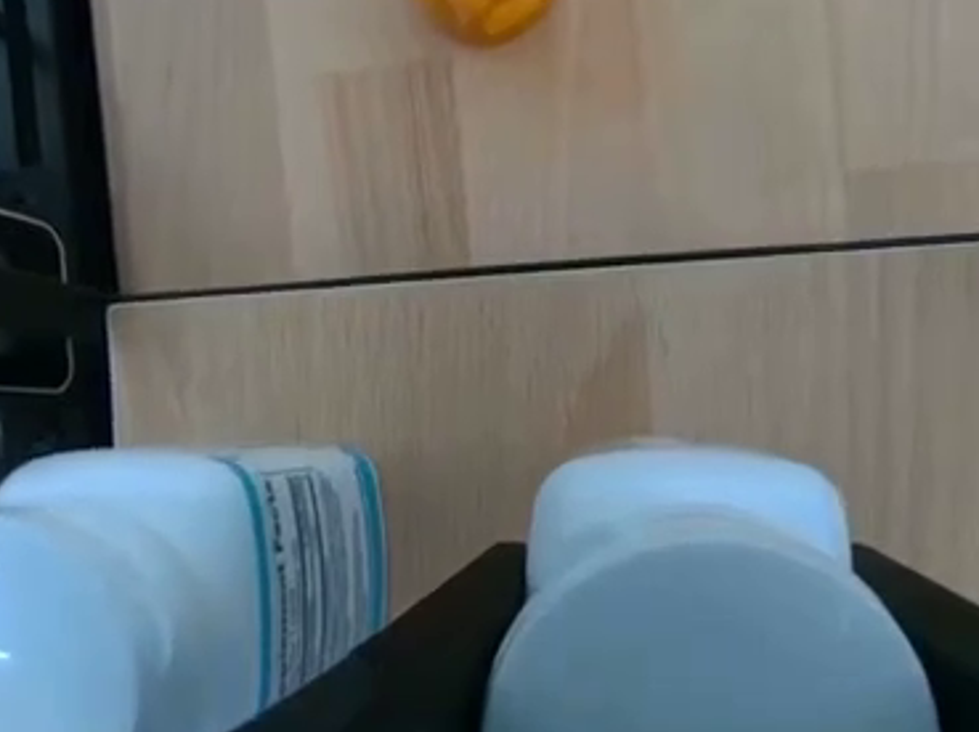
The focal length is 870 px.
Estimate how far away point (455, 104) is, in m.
0.218
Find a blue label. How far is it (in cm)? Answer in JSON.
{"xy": [311, 571], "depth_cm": 13.5}
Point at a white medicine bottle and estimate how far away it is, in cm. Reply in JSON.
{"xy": [704, 669], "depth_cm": 7.1}
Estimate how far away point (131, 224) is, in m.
0.227
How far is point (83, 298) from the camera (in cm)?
17.2
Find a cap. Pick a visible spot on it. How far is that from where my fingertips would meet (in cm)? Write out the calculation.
Where the fingertips would meet: pixel (691, 577), depth ≈ 10.9 cm
Cap: pixel (550, 651), depth ≈ 7.2 cm
Ahead = object depth − fingertip depth = 7.2 − 10.9 = -3.7 cm
Right of the fingertips ≈ -1.5 cm
Down from the fingertips ≈ 0.0 cm
Total distance = √(ahead² + right² + down²) = √((-3.7)² + (-1.5)² + 0.0²) = 4.0 cm
